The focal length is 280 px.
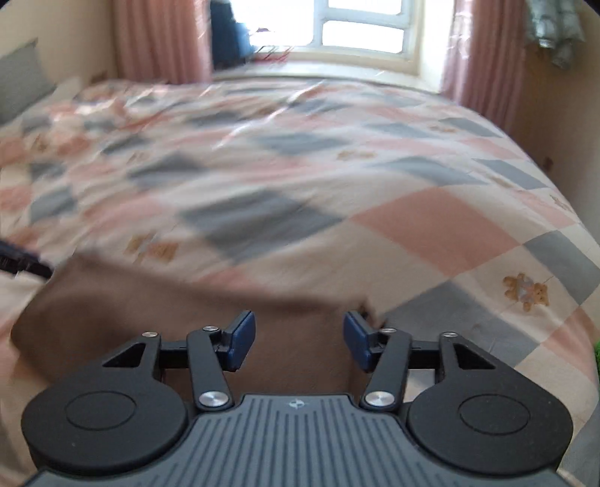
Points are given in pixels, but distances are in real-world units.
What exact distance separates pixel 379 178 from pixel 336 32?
218.1 centimetres

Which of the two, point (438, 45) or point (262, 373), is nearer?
point (262, 373)

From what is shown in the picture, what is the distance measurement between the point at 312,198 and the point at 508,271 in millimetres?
276

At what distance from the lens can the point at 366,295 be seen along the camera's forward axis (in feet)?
0.919

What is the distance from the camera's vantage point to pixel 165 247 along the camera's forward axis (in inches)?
13.11

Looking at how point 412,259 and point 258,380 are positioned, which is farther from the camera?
point 412,259

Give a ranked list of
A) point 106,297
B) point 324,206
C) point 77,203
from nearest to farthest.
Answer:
point 106,297 → point 324,206 → point 77,203

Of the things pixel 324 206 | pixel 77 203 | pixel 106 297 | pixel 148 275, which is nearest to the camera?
pixel 106 297

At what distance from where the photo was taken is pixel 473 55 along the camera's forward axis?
1.013m

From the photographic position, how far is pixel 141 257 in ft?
1.054

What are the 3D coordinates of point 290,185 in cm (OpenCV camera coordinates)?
(-1.5, -10.3, 39.9)

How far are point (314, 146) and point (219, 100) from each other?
47.4 centimetres

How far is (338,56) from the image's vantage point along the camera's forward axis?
5.891 feet

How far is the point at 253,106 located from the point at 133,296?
25.94 inches

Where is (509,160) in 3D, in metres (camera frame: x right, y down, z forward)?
(0.523, -0.240, 0.527)

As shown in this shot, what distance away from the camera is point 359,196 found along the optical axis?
14.07 inches

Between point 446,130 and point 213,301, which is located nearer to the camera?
point 213,301

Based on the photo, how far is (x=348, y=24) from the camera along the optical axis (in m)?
1.674

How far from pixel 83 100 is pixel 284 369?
4.304 ft

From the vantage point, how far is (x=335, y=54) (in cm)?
178.9

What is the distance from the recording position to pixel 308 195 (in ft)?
1.235

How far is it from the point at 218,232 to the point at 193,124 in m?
0.484

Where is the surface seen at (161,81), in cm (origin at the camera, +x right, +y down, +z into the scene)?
(-88.2, -111.1, 136.9)
